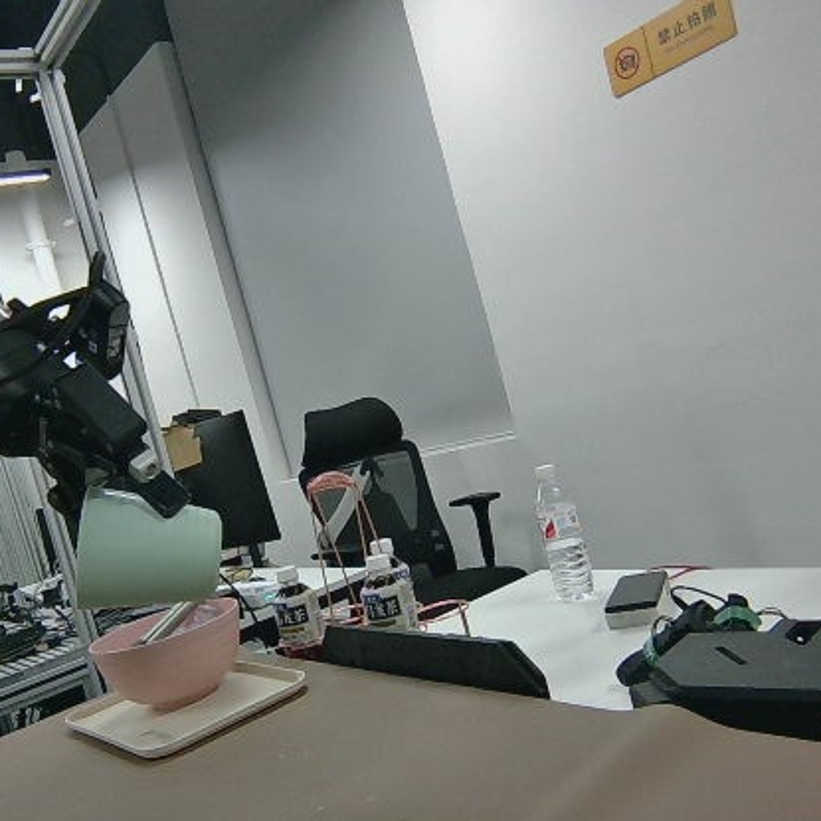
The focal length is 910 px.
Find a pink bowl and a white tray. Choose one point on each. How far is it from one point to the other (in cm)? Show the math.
Pink bowl: at (177, 671), depth ≈ 111.4 cm
White tray: at (125, 723), depth ≈ 114.3 cm
Difference across the image ≈ 9.9 cm
Depth difference = 114.3 - 111.4 = 2.9 cm
Total distance = √(difference across the image² + depth difference²) = √(9.9² + 2.9²) = 10.3 cm
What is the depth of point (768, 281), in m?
2.53
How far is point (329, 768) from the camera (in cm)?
82.3
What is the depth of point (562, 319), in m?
3.11
